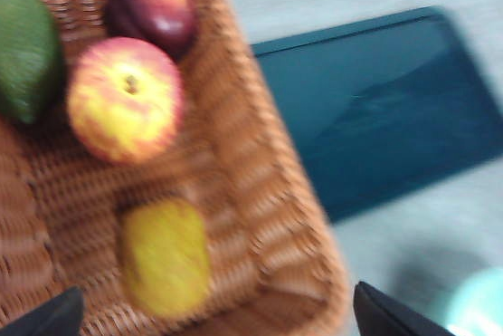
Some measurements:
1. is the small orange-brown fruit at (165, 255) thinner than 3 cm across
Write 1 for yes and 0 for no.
0
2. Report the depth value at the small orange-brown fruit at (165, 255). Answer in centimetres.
~23.2 cm
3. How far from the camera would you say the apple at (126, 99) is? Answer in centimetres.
~23.0 cm
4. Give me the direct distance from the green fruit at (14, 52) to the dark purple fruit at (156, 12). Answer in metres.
~0.088 m
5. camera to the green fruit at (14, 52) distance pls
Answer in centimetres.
~23.9 cm
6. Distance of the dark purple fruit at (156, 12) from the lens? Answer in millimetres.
~258 mm
